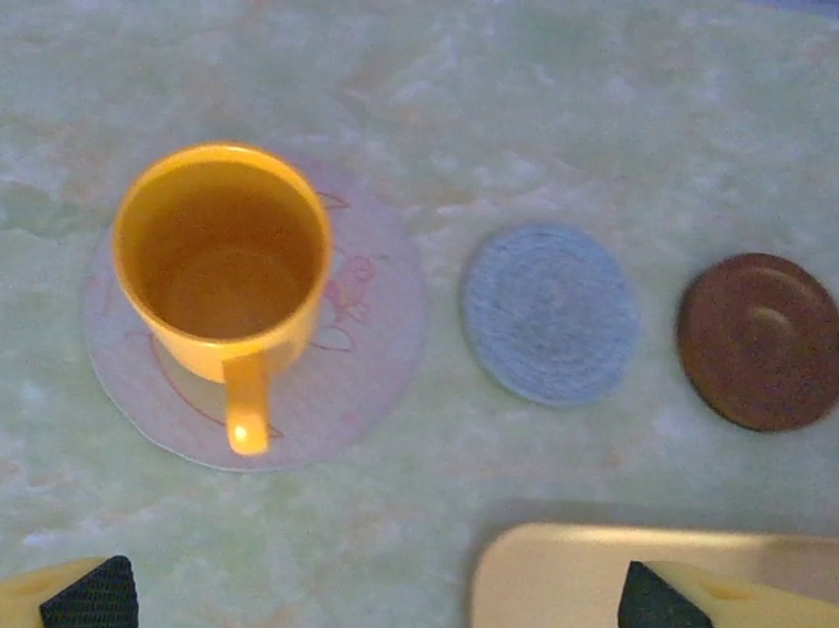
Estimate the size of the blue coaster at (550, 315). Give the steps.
True size ≈ 10.8 cm
Opposite edges: (550, 222), (550, 405)
Apparent size = 405 - 222 = 183 px
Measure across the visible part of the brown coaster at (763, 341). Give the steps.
True size ≈ 10.9 cm
Opposite edges: (763, 254), (763, 431)
Apparent size = 431 - 254 = 177 px
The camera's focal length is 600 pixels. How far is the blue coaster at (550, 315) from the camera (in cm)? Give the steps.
Distance = focal length × true size / apparent size = 600 × 10.8 / 183 = 35.4 cm
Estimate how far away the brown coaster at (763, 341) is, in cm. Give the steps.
Distance = focal length × true size / apparent size = 600 × 10.9 / 177 = 36.9 cm
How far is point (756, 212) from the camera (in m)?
0.38
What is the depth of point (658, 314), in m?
0.36
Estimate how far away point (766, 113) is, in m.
0.40
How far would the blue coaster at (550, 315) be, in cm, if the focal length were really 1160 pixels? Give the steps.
Distance = focal length × true size / apparent size = 1160 × 10.8 / 183 = 68.5 cm
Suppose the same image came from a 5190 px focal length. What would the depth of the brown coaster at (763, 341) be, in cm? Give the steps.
Distance = focal length × true size / apparent size = 5190 × 10.9 / 177 = 319.6 cm
